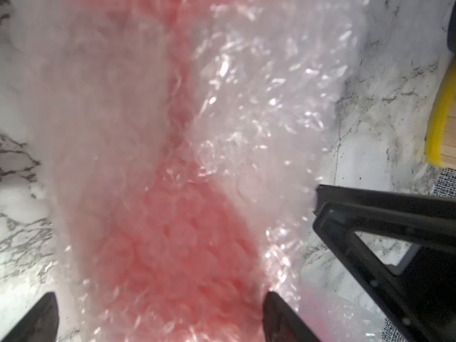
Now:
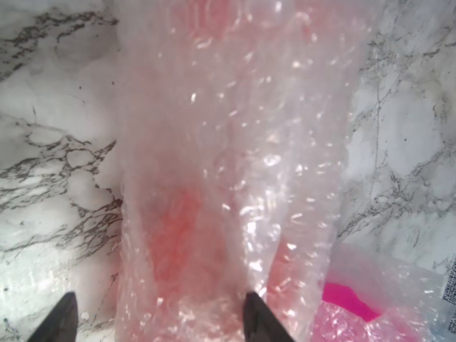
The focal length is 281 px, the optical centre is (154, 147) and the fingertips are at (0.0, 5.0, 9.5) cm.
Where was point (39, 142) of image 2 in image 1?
out of view
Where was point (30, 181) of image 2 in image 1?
out of view
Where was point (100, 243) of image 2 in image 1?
[31, 261]
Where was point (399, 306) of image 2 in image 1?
out of view
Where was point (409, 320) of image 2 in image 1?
out of view
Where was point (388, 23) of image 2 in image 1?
[355, 63]
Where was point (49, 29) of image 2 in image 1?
out of view
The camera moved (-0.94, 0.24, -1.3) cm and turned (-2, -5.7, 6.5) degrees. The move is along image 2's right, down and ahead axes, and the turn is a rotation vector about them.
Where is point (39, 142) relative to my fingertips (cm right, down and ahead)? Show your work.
In image 1: out of view, so can't triangulate
Estimated depth ~ 12.3 cm
Right of the camera = (x - centre x) * depth / focal length = (39 - 154) * 12.3 / 281 = -5.0 cm
Down from the camera = (y - centre y) * depth / focal length = (142 - 147) * 12.3 / 281 = -0.2 cm
From the fingertips = (right, down, depth) - fingertips = (-5.0, -0.2, 12.3) - (0.0, 5.0, 9.5) = (-5.0, -5.2, 2.8) cm
If I closed now, would that point be between the fingertips? no
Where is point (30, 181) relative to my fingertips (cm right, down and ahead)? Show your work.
In image 1: out of view, so can't triangulate
Estimated depth ~ 12.5 cm
Right of the camera = (x - centre x) * depth / focal length = (30 - 154) * 12.5 / 281 = -5.5 cm
Down from the camera = (y - centre y) * depth / focal length = (181 - 147) * 12.5 / 281 = 1.5 cm
From the fingertips = (right, down, depth) - fingertips = (-5.5, 1.5, 12.5) - (0.0, 5.0, 9.5) = (-5.5, -3.5, 3.0) cm
If I closed now, would that point be between the fingertips? no
